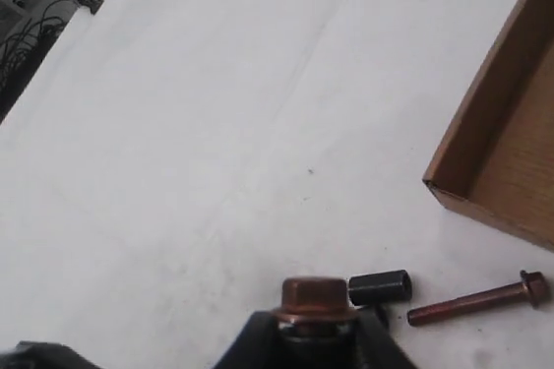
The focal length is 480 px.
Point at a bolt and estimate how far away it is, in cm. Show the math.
Location: (315, 293)
Edge pixels: (282, 300), (347, 298)
Span in the image = √((347 − 282)² + (300 − 298)²) = 65 px
Real span ≈ 1.5 cm
Depth = focal length × real span ÷ span in the image = 480 × 1.5 ÷ 65 = 11.1 cm
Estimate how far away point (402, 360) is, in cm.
9.3
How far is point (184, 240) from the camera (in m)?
0.391
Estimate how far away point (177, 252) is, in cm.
39.1
